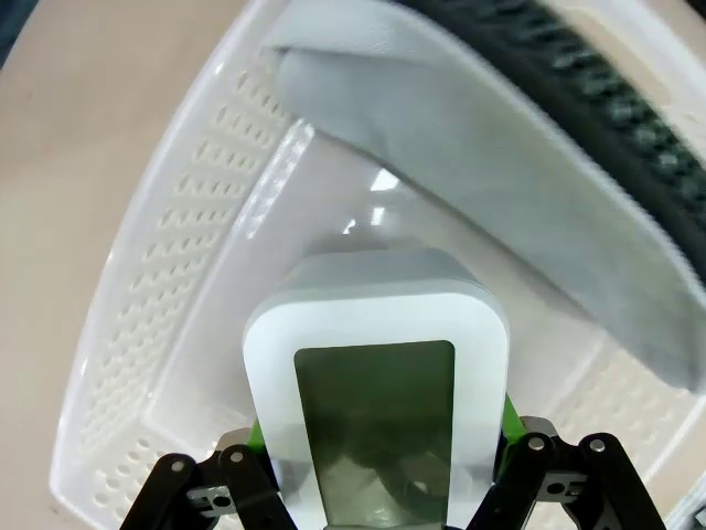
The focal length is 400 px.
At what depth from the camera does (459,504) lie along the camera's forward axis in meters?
0.095

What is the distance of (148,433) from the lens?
0.190 meters

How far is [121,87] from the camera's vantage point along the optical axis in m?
0.167

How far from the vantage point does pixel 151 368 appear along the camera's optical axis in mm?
176

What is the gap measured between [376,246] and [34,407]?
25.1 centimetres

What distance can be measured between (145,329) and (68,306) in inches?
3.31

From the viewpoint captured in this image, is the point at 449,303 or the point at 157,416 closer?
the point at 449,303

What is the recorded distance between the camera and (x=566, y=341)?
18.3 cm

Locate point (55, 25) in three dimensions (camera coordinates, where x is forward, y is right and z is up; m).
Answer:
(0.160, -0.181, 0.149)

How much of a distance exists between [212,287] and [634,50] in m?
0.260

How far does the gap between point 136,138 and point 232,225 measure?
69 millimetres

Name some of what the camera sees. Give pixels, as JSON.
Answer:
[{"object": "grey pouch", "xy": [498, 199]}]

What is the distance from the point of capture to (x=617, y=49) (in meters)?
0.158

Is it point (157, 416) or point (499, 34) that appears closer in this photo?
point (499, 34)

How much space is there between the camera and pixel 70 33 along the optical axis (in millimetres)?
161

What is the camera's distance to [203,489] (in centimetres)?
8.3

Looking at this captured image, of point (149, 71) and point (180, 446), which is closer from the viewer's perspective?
point (149, 71)

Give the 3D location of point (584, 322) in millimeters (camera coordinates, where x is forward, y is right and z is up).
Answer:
(181, 119, -27)
